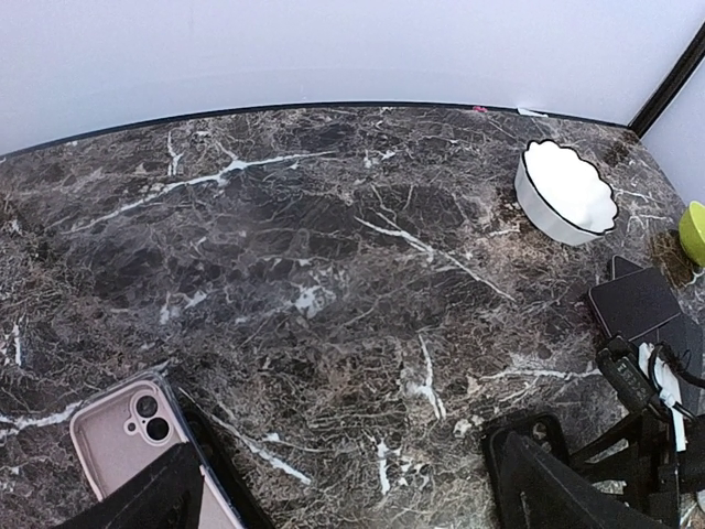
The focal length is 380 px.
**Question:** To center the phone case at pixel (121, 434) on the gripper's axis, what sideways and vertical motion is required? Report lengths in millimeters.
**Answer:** The alignment correction needed for the phone case at pixel (121, 434) in the tool frame is 150 mm left and 99 mm down.

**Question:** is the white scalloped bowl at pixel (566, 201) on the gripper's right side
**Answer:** Yes.

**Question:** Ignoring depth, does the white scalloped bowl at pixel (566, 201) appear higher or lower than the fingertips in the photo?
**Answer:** The white scalloped bowl at pixel (566, 201) is higher in the photo.

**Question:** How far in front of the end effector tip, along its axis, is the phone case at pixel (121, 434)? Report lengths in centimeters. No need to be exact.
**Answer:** For the fingertips to be even with the phone case at pixel (121, 434), the arm must advance 8 cm.

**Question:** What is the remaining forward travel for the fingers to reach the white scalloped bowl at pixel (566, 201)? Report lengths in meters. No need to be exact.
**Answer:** Ignoring sideways offset, the white scalloped bowl at pixel (566, 201) is ahead of the fingertips along the gripper's pointing direction by 0.34 m.

